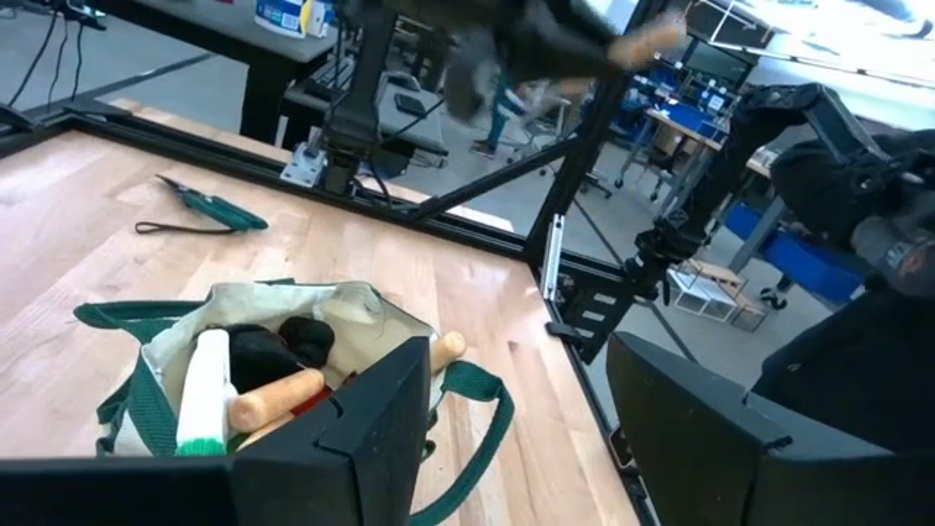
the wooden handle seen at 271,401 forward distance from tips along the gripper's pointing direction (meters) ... 0.09
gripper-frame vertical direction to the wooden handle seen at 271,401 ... down
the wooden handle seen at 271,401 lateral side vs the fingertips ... left
